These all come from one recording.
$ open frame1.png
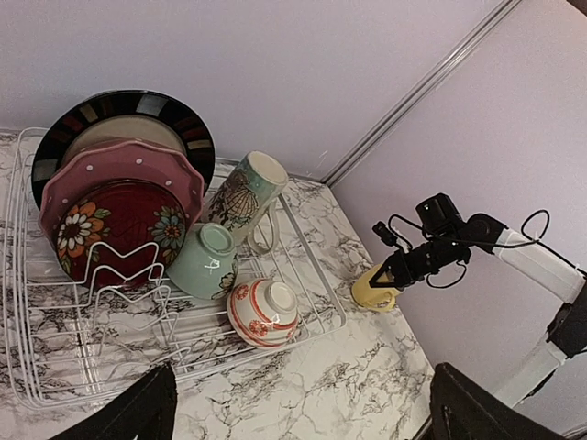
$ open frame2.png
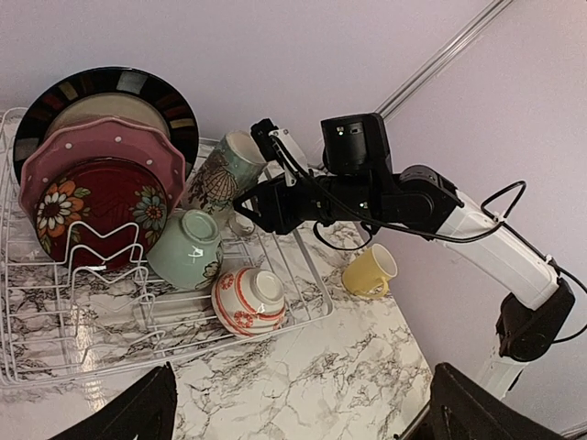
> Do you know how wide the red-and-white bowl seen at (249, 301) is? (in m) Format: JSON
{"estimate_m": 0.095}
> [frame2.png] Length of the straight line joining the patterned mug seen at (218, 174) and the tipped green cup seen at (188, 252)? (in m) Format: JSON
{"estimate_m": 0.124}
